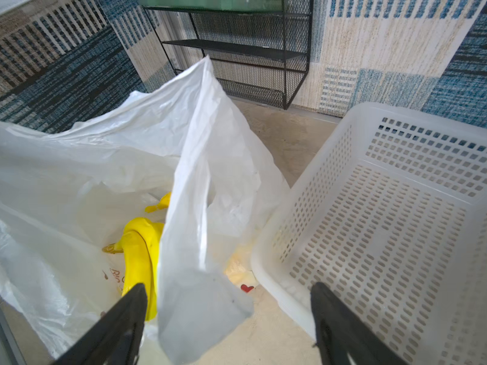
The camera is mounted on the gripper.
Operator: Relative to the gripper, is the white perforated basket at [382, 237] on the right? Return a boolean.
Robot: True
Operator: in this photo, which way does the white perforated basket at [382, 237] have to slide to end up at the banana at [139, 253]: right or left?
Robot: Left.
